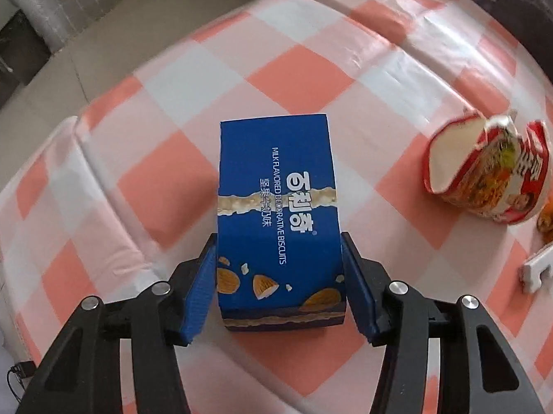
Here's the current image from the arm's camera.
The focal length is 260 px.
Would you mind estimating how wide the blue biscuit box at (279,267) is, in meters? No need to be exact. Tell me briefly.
Side to side, the width of the blue biscuit box at (279,267) is about 0.05 m.
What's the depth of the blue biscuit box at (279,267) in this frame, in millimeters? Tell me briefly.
From the lens, the blue biscuit box at (279,267) is about 101 mm away.
